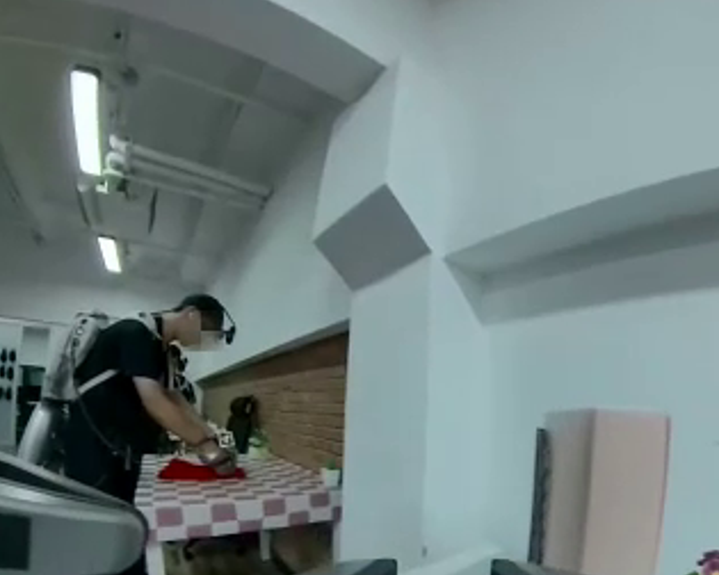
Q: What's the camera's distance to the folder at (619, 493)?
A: About 110 millimeters
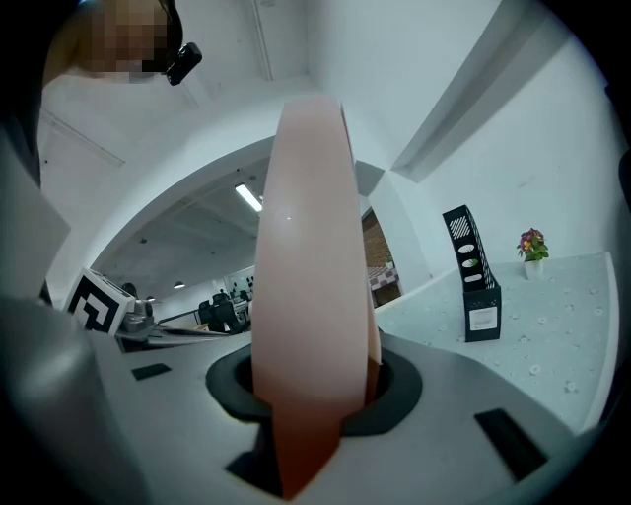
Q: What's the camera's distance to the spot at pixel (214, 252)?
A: About 4854 millimeters
